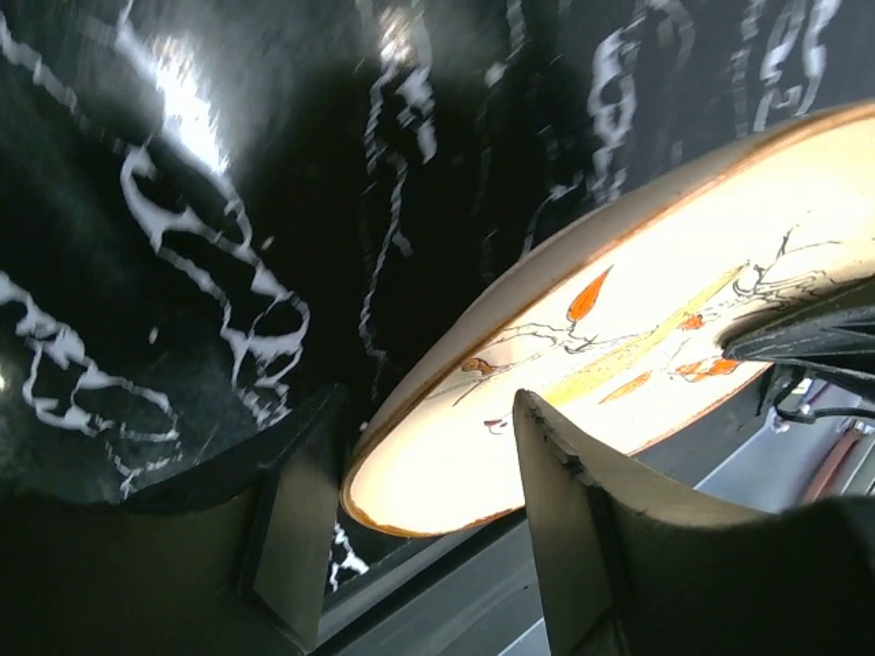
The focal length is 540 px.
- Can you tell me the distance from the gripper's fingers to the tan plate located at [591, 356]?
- 6.2 cm
